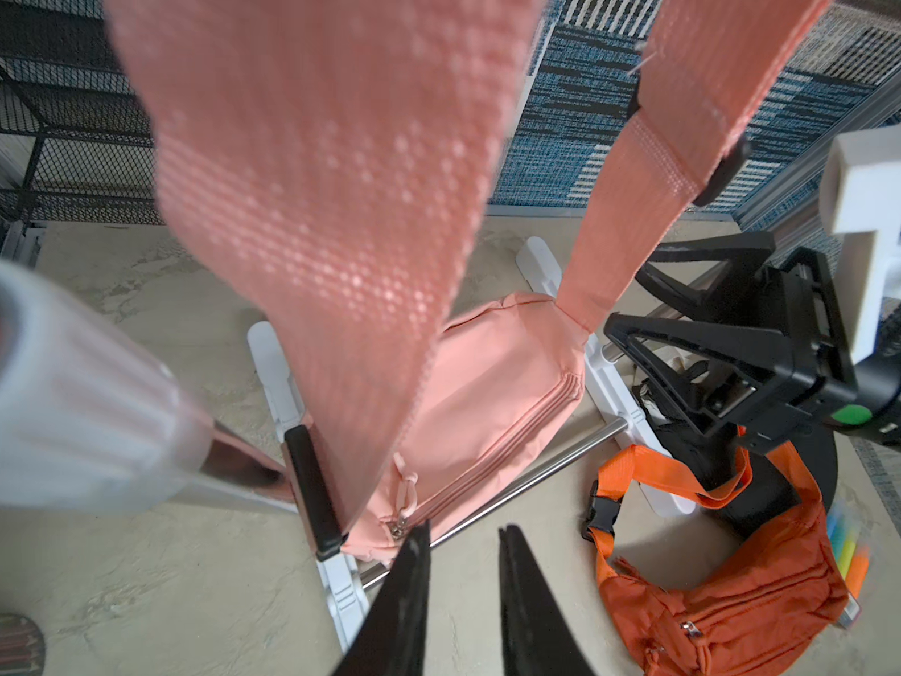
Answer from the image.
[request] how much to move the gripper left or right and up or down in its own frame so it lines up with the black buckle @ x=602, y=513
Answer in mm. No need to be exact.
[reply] 158 mm to the right, then 295 mm down
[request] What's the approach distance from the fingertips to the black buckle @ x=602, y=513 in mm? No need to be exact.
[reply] 250 mm
